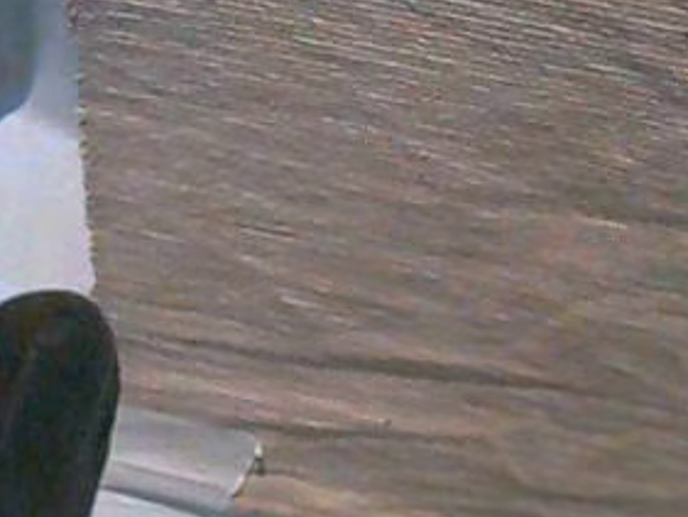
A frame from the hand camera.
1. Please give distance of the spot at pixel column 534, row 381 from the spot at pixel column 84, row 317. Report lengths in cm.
16.2
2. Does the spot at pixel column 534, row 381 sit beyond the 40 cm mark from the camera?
No.
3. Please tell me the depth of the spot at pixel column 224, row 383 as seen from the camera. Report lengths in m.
0.260
